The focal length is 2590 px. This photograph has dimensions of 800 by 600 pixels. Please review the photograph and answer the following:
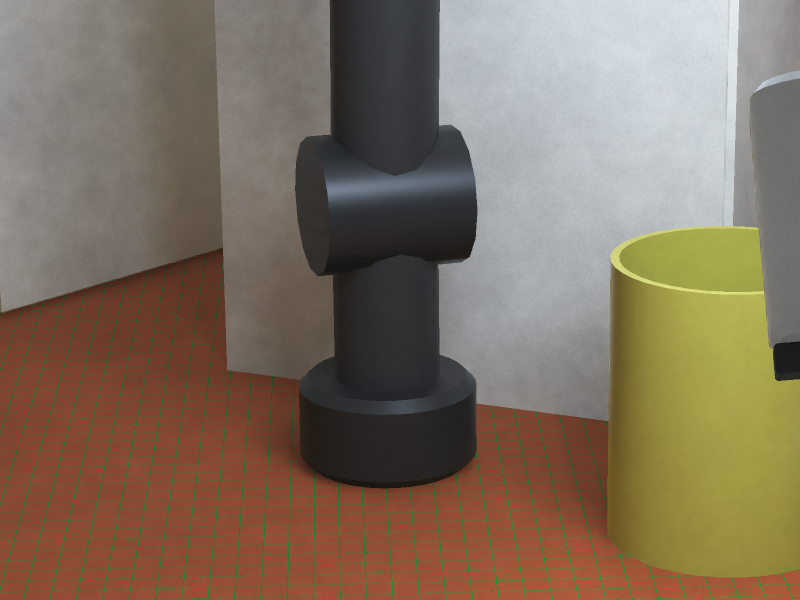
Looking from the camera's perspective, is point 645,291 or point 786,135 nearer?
point 786,135

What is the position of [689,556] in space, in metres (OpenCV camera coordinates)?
(0.100, 0.089, 0.895)

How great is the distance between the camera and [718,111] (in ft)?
3.234

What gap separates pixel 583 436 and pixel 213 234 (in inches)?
11.92

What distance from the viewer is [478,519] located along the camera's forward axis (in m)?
0.946

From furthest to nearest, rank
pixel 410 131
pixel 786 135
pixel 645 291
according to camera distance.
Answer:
pixel 410 131 → pixel 645 291 → pixel 786 135

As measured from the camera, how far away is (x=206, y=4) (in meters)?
1.231

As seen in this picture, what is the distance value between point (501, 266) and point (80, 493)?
194mm

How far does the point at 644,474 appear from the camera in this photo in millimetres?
897

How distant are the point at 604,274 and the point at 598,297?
1.0 cm

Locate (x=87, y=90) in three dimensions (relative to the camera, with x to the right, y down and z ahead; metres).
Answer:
(-0.143, -0.096, 1.189)

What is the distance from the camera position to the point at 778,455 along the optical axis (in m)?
0.883

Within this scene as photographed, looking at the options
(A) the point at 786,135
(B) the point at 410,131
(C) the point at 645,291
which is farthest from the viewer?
(B) the point at 410,131

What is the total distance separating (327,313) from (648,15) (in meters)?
0.193

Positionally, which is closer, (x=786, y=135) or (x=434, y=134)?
(x=786, y=135)

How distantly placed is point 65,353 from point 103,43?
0.153m

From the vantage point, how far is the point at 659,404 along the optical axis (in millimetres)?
885

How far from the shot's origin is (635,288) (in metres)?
0.881

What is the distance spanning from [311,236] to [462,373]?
3.17 inches

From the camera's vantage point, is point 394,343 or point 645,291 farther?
point 394,343

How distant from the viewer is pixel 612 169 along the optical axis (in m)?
1.010

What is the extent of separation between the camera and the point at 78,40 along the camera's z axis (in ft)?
3.867

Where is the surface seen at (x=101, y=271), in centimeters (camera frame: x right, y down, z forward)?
(-14.0, -1.3, 121.7)
